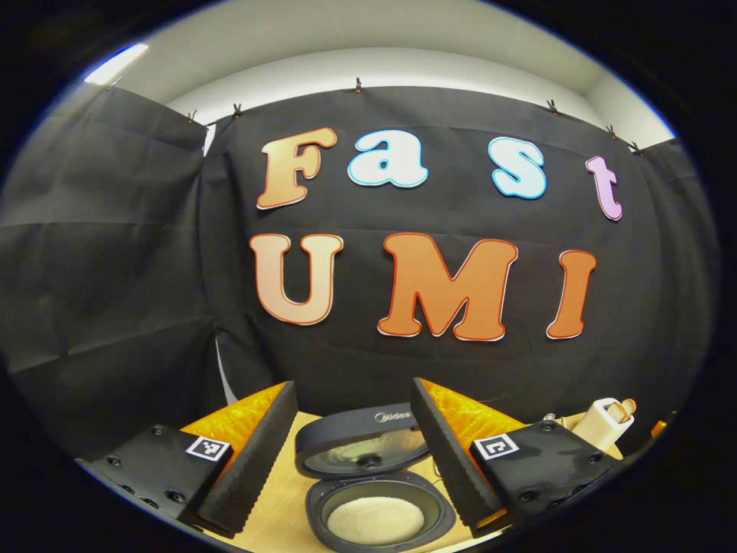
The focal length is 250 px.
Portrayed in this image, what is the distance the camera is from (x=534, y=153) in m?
0.55

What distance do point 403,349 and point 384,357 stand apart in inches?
2.61

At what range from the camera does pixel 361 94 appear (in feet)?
2.17

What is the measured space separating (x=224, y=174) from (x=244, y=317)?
0.69m

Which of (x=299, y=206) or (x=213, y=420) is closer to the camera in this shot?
(x=213, y=420)

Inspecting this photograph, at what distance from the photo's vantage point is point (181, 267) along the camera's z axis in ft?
2.31

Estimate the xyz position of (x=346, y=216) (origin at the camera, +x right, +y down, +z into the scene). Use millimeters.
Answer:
(-61, -195, 677)

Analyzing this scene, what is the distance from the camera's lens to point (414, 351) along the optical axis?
26.09 inches

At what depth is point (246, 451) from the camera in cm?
6.3

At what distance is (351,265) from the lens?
26.67 inches

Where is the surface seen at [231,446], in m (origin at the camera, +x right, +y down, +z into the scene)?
(-0.052, 0.076, 0.062)

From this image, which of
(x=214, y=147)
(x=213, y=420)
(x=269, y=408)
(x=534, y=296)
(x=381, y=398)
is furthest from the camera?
(x=214, y=147)

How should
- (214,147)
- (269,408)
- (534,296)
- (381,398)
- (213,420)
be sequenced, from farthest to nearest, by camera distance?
(214,147)
(381,398)
(534,296)
(269,408)
(213,420)

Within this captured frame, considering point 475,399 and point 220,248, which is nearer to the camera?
point 475,399

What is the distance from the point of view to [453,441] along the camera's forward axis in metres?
0.07

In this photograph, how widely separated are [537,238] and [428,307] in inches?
15.58

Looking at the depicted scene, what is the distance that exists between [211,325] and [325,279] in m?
0.57

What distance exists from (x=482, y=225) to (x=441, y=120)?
413mm

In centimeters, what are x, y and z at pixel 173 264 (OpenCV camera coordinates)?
(-68.7, -5.2, 66.9)

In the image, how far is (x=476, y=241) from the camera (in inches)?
23.85

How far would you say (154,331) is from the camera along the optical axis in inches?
21.62

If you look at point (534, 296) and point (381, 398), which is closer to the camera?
point (534, 296)

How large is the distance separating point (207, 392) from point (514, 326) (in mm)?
1170
